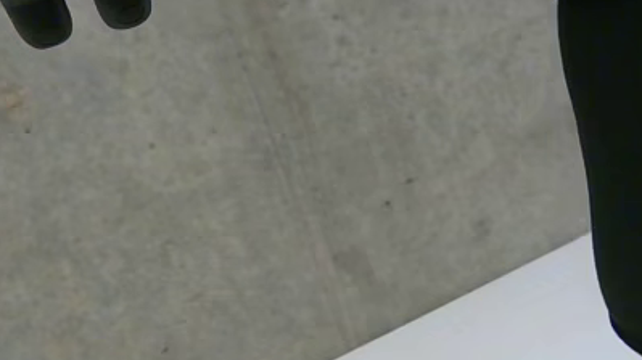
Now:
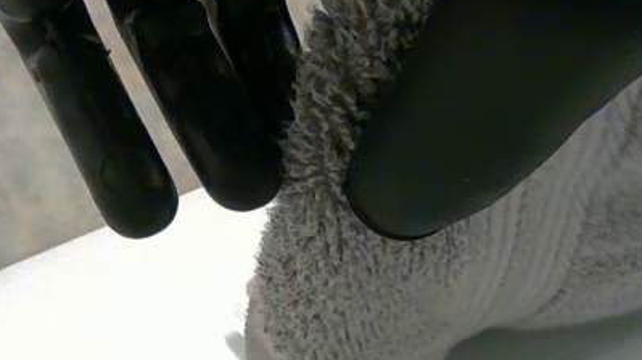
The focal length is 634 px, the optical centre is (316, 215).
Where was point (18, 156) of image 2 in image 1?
out of view
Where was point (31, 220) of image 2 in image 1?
out of view
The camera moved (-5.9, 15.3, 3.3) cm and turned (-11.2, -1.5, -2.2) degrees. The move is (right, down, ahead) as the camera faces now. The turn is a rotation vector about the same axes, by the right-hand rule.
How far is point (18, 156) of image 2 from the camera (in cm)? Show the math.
Same point in image 1: out of view, so can't triangulate
Estimated depth ≈ 66.0 cm
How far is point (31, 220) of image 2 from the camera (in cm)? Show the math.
Same point in image 1: out of view, so can't triangulate
Estimated depth ≈ 68.5 cm
